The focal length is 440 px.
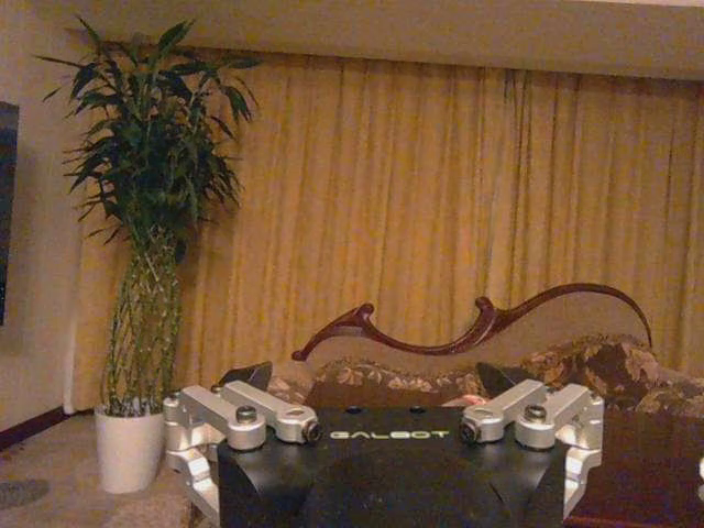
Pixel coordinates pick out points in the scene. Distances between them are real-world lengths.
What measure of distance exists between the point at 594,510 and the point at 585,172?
8.365 feet

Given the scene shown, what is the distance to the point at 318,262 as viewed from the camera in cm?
264.6

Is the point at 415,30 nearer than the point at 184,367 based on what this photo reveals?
Yes

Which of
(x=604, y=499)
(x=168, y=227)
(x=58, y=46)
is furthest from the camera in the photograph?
(x=58, y=46)

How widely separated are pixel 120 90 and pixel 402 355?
173.8 centimetres

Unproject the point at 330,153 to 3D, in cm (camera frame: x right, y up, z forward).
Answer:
(-14.2, 71.1, 263.9)

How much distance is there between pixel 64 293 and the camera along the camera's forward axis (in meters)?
2.56

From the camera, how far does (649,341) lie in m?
2.03

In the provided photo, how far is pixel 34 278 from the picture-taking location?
7.649 feet

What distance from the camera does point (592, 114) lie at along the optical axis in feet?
8.58

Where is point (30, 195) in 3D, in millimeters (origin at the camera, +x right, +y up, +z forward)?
(-1706, 394, 2260)

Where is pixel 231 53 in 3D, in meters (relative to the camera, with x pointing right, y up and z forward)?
(-0.745, 1.320, 2.619)

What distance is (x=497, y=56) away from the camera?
8.016 ft

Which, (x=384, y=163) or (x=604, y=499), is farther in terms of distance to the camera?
(x=384, y=163)

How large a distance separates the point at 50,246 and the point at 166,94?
111.9cm

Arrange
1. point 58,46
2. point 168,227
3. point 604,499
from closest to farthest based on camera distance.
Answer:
point 604,499 → point 168,227 → point 58,46

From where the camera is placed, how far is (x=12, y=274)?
2188 millimetres

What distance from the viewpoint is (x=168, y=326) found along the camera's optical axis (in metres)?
2.10

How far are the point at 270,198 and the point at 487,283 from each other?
55.84 inches

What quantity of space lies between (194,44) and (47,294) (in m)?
1.70

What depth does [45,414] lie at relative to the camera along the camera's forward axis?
97.93 inches

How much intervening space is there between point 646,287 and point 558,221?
0.66 metres

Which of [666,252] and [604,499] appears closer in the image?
[604,499]
